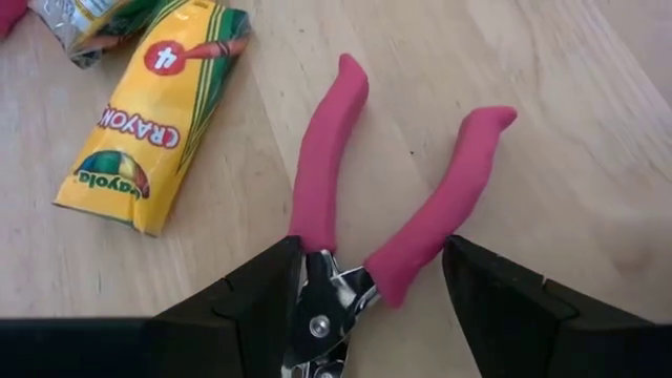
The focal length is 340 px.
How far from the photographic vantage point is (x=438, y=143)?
0.112m

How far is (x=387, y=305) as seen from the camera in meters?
0.095

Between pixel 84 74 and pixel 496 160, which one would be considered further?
pixel 84 74

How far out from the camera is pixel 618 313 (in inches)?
2.40

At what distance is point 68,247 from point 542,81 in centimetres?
17.1

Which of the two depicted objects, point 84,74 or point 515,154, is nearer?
point 515,154

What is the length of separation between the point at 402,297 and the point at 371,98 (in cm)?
6.7

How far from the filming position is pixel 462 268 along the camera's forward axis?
0.092 meters

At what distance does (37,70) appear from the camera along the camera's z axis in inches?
5.24

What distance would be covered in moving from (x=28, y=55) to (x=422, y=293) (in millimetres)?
173

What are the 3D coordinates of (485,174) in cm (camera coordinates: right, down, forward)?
(3.9, -0.4, 9.1)

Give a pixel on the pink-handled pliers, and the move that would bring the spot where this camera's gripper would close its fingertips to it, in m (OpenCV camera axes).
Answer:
[428, 231], offset (0.013, -0.008, -0.021)

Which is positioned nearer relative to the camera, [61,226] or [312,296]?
[312,296]

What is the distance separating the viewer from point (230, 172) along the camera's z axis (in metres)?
0.117

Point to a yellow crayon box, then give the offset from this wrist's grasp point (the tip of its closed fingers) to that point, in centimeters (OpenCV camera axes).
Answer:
(152, 125), offset (-7.1, -4.0, 0.1)

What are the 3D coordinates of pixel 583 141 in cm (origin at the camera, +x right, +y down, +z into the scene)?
(7.8, -1.6, 10.8)

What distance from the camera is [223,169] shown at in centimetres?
11.7

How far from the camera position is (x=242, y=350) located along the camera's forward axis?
6.1 cm

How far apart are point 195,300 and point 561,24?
0.464 ft
